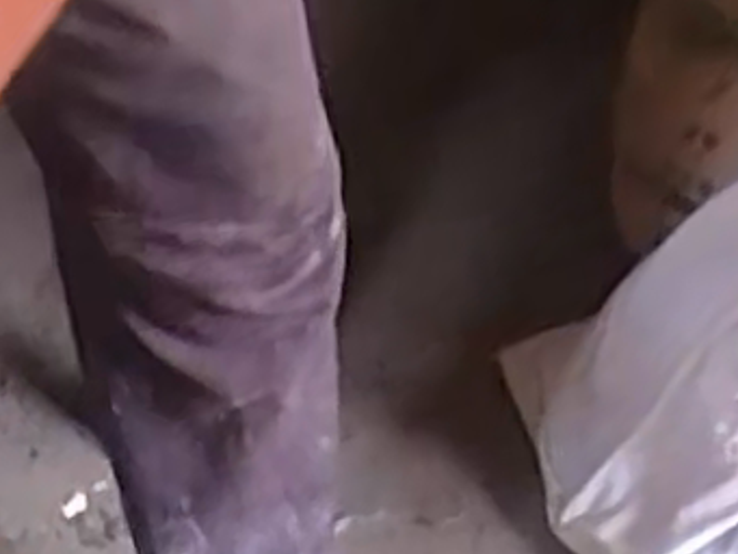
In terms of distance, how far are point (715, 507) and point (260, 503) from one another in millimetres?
408

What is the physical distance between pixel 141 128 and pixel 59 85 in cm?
4.1

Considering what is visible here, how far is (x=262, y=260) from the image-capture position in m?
0.69

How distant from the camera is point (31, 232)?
4.270ft

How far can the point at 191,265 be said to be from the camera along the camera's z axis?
2.263 ft

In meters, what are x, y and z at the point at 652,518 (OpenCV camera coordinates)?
(0.214, 0.182, 1.086)

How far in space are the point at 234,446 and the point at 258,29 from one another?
23.6 centimetres

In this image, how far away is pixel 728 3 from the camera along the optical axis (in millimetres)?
1176

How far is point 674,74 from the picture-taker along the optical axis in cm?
119.7

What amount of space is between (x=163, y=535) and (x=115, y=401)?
91mm

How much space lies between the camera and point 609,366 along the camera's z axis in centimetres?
112.8

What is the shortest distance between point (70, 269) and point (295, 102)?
0.17 metres

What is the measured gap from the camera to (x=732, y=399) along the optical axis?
1018 millimetres

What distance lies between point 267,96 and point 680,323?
0.52 metres

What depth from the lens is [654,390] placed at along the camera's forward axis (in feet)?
3.50

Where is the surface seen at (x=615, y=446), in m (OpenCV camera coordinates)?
(0.186, 0.128, 1.088)

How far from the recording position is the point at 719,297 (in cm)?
102.4

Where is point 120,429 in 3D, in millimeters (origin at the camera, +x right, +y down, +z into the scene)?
(-132, 81, 771)
